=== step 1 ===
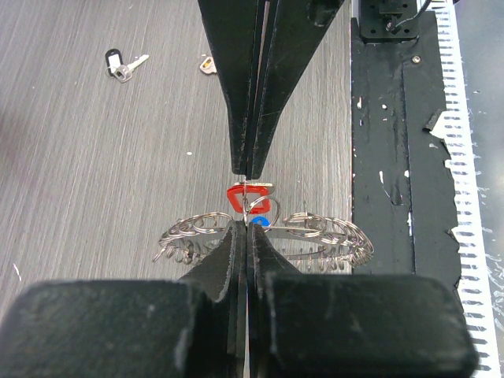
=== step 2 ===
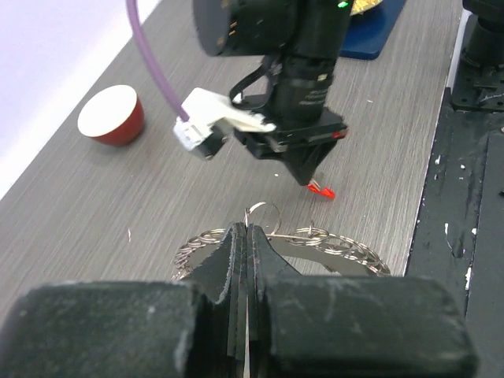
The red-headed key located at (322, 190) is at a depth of 0.414 m.
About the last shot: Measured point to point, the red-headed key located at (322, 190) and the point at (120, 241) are 0.305 m apart.
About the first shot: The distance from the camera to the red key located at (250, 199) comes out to 0.162 m.
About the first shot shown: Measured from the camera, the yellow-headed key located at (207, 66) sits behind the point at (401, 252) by 0.091 m.
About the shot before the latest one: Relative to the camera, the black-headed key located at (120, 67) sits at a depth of 0.418 m.
